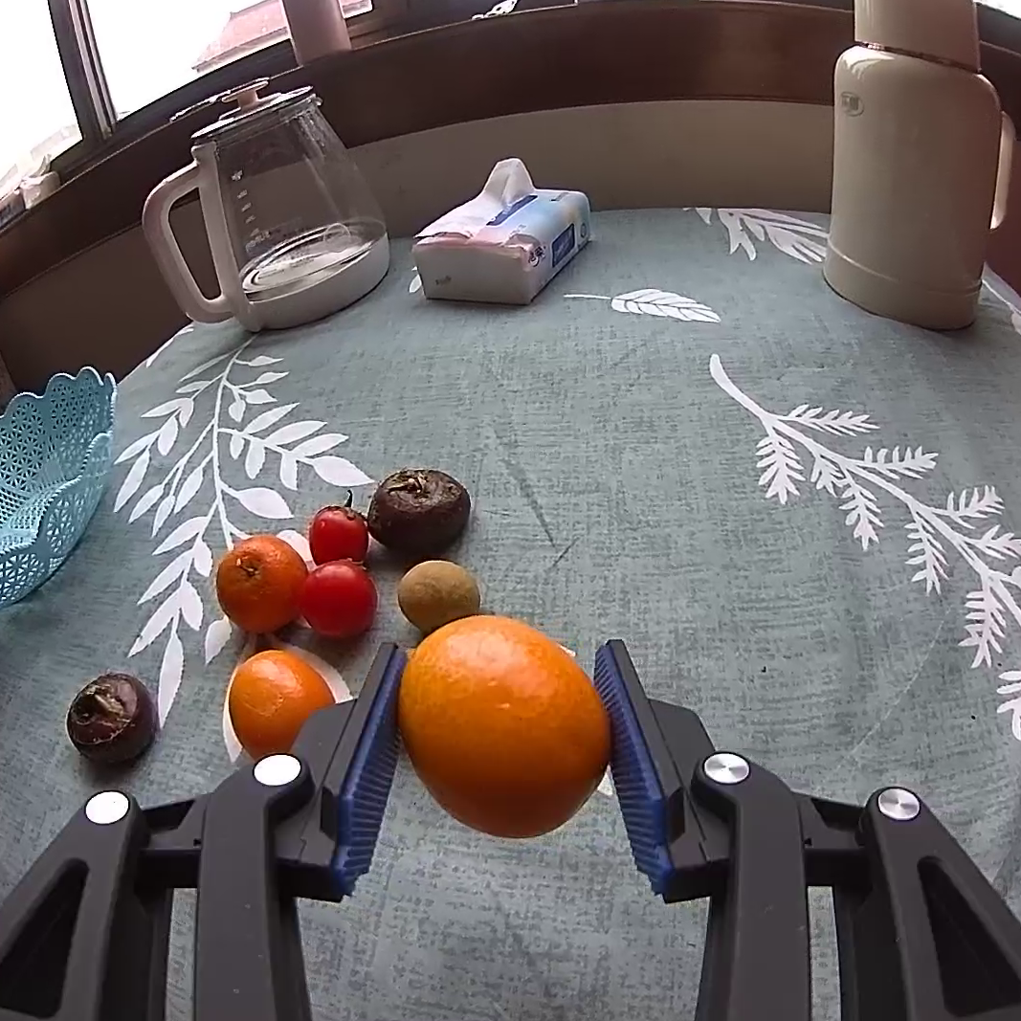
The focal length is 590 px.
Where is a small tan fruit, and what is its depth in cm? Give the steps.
Position in the image: (438, 596)
Endpoints: (400, 609), (476, 577)
Size in pixels = √((476 − 400)² + (609 − 577)²) = 82 px
Actual size ≈ 3.0 cm
Distance from the camera = focal length × actual size / size in pixels = 590 × 3.0 / 82 = 21.6 cm
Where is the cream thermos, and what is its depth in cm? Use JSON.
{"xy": [910, 154], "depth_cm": 24.6}
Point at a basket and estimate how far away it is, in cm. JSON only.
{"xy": [30, 489], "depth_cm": 33.7}
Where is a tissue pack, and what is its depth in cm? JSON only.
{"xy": [503, 235], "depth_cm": 37.6}
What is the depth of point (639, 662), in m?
0.191
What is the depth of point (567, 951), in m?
0.126
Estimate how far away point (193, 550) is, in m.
0.273
